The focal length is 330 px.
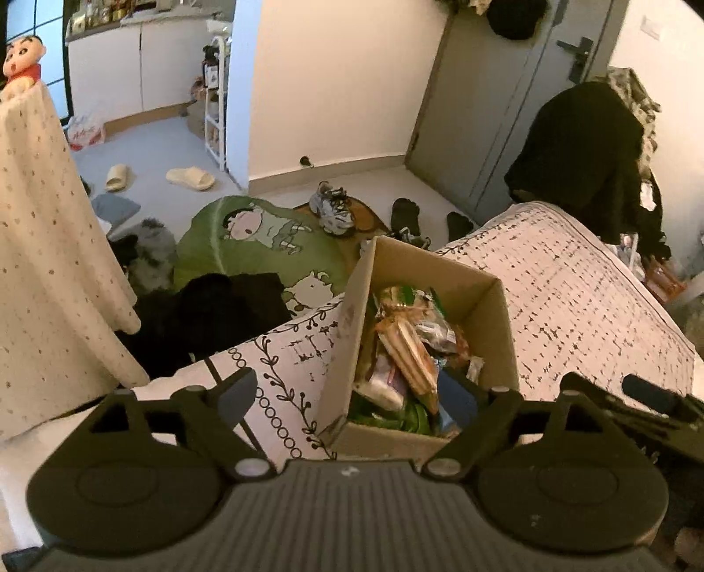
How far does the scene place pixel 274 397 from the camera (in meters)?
0.297

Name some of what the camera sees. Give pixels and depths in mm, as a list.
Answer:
- bed (572, 299): 487 mm

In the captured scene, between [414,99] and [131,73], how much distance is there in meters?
1.738

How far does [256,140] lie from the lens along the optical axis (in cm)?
112.6

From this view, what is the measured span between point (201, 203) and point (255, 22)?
729 millimetres

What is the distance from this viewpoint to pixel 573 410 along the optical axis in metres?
0.075

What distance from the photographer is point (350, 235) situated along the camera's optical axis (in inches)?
47.17

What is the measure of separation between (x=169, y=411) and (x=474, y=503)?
7.8cm

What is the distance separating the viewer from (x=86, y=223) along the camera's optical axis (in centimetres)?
36.1

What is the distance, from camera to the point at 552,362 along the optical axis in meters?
0.393

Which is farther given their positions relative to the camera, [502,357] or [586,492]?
[502,357]

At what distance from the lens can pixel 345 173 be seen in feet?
4.921

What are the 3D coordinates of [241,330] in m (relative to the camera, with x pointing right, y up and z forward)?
(-0.269, -0.092, 0.789)

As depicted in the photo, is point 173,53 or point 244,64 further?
point 173,53

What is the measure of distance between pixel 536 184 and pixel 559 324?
48.8 cm

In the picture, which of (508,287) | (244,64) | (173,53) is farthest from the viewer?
(173,53)

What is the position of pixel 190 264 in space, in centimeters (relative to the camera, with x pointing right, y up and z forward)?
(-50.8, 9.4, 96.2)

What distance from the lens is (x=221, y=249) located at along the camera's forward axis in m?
1.037
